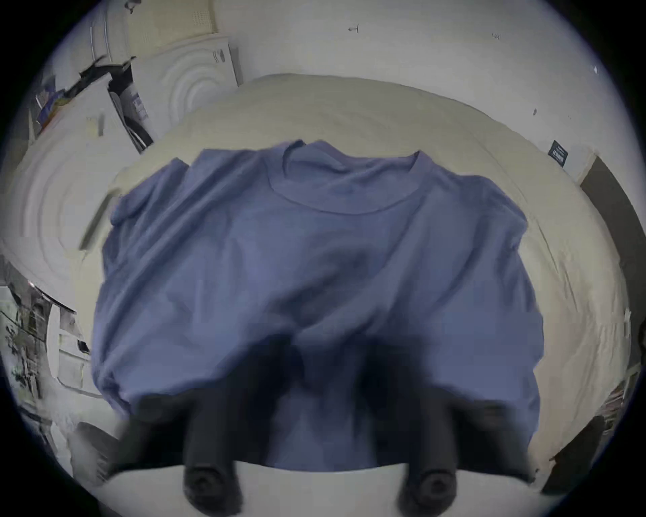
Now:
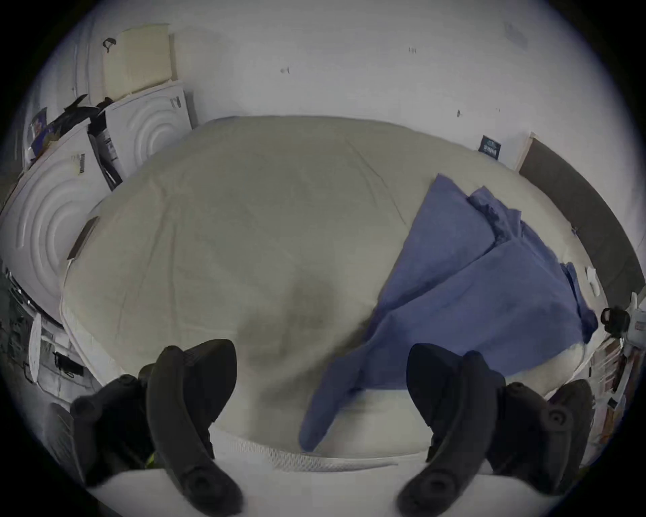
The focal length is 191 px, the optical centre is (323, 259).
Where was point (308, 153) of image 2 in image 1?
[429, 128]
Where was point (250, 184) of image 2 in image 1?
[381, 156]
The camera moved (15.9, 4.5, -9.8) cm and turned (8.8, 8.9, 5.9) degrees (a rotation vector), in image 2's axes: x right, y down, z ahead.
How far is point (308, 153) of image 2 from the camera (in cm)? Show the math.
Match in image 1: (429, 128)
Lens distortion: too large to triangulate
Depth by eye ≈ 41.1 cm
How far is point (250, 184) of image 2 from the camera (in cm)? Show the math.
Match in image 1: (381, 156)
Lens distortion: too large to triangulate
Depth by eye ≈ 32.0 cm
